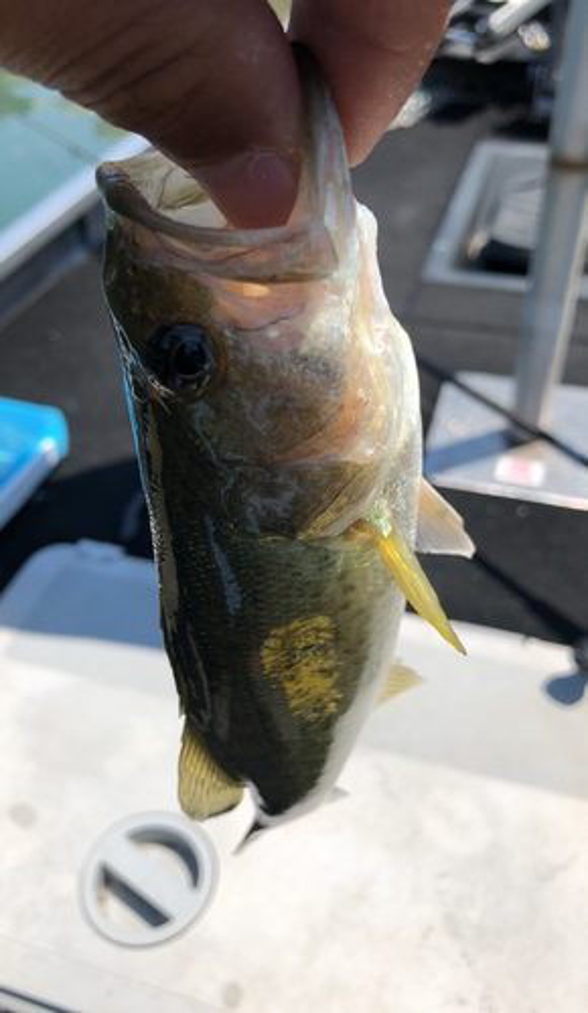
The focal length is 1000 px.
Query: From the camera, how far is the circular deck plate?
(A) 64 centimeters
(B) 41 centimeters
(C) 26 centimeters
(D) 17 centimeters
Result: (A) 64 centimeters
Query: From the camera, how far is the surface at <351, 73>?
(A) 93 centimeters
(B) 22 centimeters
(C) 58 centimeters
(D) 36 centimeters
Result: (D) 36 centimeters
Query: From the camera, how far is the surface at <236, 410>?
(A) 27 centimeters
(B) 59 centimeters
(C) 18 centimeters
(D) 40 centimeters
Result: (D) 40 centimeters
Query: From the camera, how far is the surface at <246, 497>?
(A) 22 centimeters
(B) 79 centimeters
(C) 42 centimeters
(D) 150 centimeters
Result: (C) 42 centimeters
